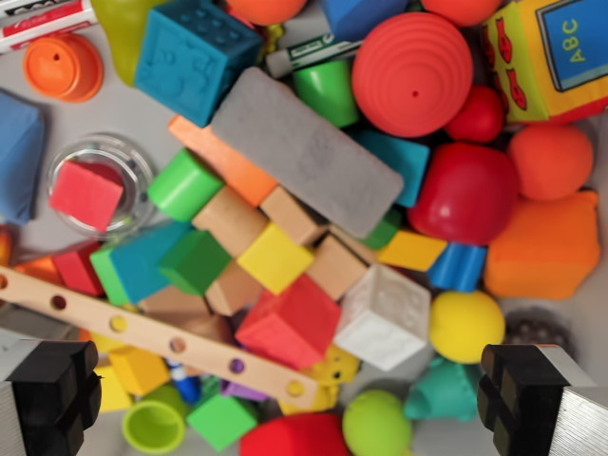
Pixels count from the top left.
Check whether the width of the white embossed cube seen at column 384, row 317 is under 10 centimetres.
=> yep
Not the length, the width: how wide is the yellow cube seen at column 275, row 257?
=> roughly 4.3 centimetres
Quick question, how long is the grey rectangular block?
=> roughly 12.8 centimetres
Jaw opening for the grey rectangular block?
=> roughly 5.1 centimetres
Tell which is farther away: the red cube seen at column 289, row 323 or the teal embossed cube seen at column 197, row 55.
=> the red cube
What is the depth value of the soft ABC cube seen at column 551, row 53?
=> roughly 30.3 centimetres
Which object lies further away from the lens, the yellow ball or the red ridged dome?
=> the yellow ball
